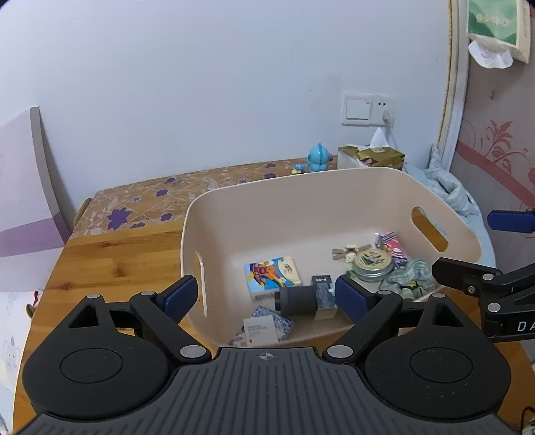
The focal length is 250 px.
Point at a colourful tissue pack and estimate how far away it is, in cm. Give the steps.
Location: (273, 273)
Opposite edges: (247, 282), (295, 268)
Apparent size = sqrt((295 - 247)^2 + (282 - 268)^2) = 50 px
Actual size ≈ 6.4 cm
Distance = focal length * actual size / apparent size = 250 * 6.4 / 50 = 32.0 cm
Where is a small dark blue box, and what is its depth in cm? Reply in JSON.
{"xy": [323, 291], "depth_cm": 27.7}
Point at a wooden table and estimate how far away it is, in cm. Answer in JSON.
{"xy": [114, 261], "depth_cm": 36.5}
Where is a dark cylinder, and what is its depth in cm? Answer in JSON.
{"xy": [296, 299], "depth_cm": 25.9}
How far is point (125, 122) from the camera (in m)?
0.493
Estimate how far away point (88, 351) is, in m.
0.050
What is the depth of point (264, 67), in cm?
48.7
